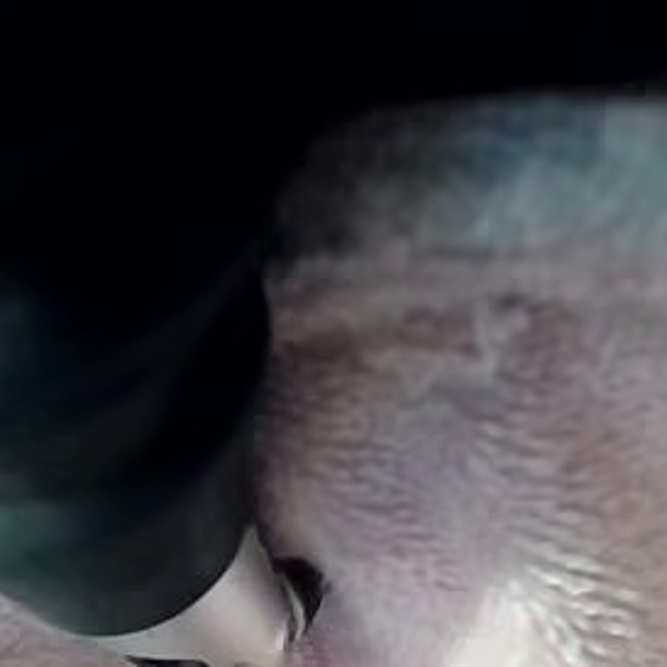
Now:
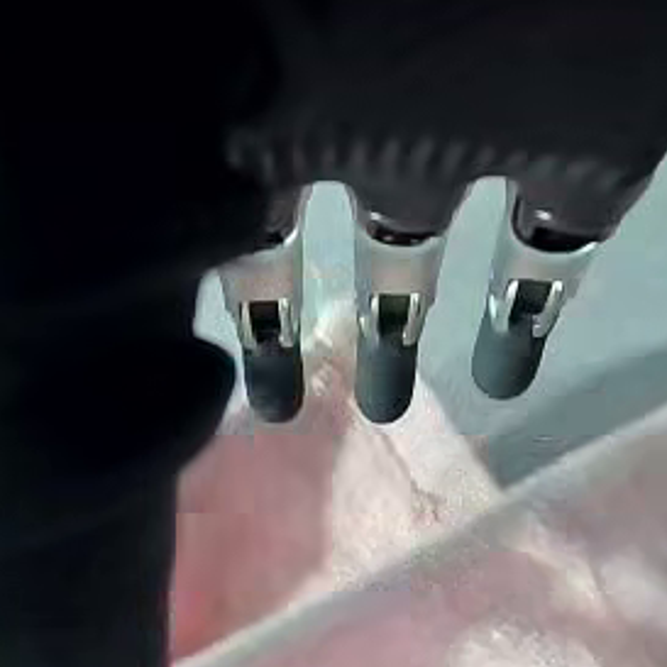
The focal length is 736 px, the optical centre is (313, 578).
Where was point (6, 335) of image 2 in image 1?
on the gripper
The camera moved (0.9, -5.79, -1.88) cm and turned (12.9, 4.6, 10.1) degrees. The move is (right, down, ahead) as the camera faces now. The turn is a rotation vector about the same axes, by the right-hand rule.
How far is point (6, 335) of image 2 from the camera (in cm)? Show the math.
Match in image 1: it moves with the camera, so can't triangulate
Depth by eye: about 4.7 cm
